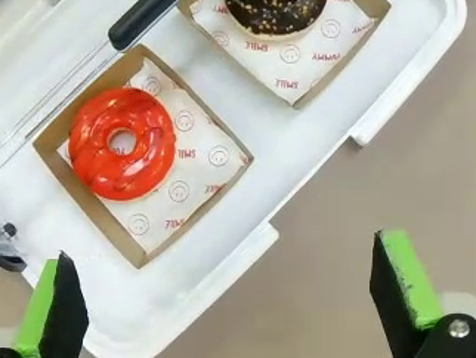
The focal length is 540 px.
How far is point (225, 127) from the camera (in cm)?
44.5
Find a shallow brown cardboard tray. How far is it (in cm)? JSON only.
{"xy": [110, 227], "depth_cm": 43.8}
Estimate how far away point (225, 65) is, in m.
0.469
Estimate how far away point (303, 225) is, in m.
0.435
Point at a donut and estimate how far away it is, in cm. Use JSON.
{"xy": [116, 175], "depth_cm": 42.7}
